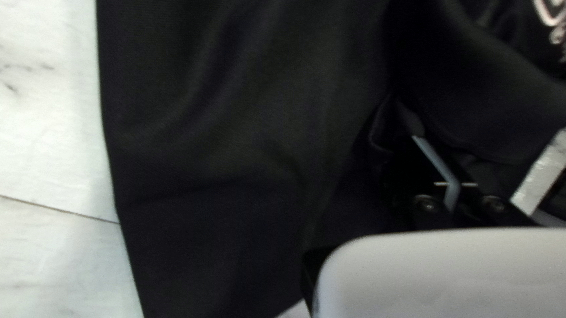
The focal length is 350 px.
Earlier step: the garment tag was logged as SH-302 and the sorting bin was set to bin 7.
camera to point (220, 257) longer than camera to point (55, 254)? Reply YES or NO.
YES
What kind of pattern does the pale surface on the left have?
Grey marble-like veining
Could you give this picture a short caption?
Black fabric on a pale marbled surface
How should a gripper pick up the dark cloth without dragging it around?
Pinch a fold or edge gently and lift it slowly straight up.
Please tell me the depth of point (111, 197) as seen from the camera. [mm]
141 mm
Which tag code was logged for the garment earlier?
SH-302
In this picture, how far from the camera is the point at pixel (229, 139), in mm?
138 mm
